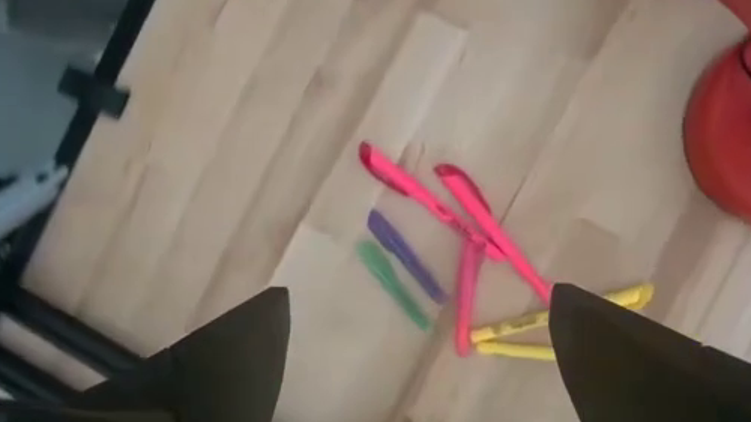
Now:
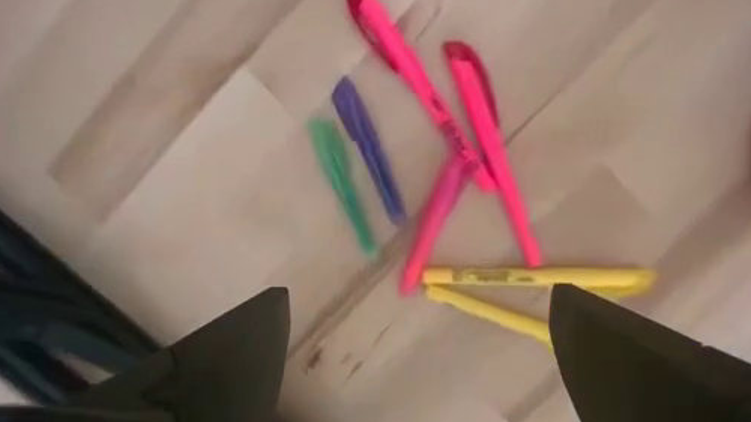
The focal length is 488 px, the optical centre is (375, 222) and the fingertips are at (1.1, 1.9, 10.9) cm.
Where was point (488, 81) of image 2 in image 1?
[474, 184]
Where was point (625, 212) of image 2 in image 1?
[611, 246]
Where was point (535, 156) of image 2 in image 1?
[526, 226]
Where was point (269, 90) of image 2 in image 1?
[323, 233]
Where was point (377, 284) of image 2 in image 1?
[439, 352]
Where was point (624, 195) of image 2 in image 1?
[605, 234]
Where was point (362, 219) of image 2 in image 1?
[413, 306]
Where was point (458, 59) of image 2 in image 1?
[447, 175]
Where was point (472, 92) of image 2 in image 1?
[464, 194]
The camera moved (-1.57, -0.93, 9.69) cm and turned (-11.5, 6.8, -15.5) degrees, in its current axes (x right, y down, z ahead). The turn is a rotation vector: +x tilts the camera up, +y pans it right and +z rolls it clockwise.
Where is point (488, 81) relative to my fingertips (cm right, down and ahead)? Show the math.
Match in image 1: (474, 184)
Lens distortion: small
Corrected for the turn = (474, 184) rotated by (11.5, -6.8, 15.5) degrees = (437, 106)
Shift in x = 437 - 488 = -51 px
Pixels from centre = 437 - 375 = 62 px
Depth = (focal length * move right - pixels from centre * move ahead) / shift = (488 * (-1.57) - 62 * 9.69) / (-51) = (-766.16 - 600.78) / (-51) = -1366.94 / (-51) = 26.8 cm
Right of the camera = (x - centre x) * depth / focal length = (488 - 375) * 26.8 / 488 = 6.2 cm
Down from the camera = (y - centre y) * depth / focal length = (81 - 222) * 26.8 / 488 = -7.7 cm
From the fingertips = (right, down, depth) - fingertips = (6.2, -7.7, 26.8) - (1.1, 1.9, 10.9) = (5.1, -9.6, 15.9) cm
Between the fingers? no
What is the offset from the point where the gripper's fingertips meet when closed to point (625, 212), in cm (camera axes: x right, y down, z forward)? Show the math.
Match in image 1: (611, 246)
Lens distortion: small
Corrected for the turn = (611, 246) rotated by (11.5, -6.8, 15.5) degrees = (542, 202)
Shift in x = 542 - 625 = -83 px
Pixels from centre = 542 - 375 = 167 px
Depth = (focal length * move right - pixels from centre * move ahead) / shift = (488 * (-1.57) - 167 * 9.69) / (-83) = (-766.16 - 1618.23) / (-83) = -2384.39 / (-83) = 28.7 cm
Right of the camera = (x - centre x) * depth / focal length = (625 - 375) * 28.7 / 488 = 14.7 cm
Down from the camera = (y - centre y) * depth / focal length = (212 - 222) * 28.7 / 488 = -0.6 cm
From the fingertips = (right, down, depth) - fingertips = (14.7, -0.6, 28.7) - (1.1, 1.9, 10.9) = (13.6, -2.5, 17.8) cm
Between the fingers? no
